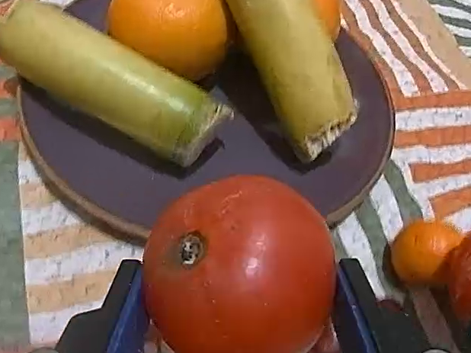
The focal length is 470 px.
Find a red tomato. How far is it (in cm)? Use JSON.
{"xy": [239, 260], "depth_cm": 9.6}
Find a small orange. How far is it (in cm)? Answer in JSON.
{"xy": [167, 12], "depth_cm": 21.0}
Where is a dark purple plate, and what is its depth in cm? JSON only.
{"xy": [95, 167], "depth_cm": 19.6}
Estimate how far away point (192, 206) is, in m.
0.11
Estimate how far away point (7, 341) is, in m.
0.15
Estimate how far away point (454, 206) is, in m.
0.23
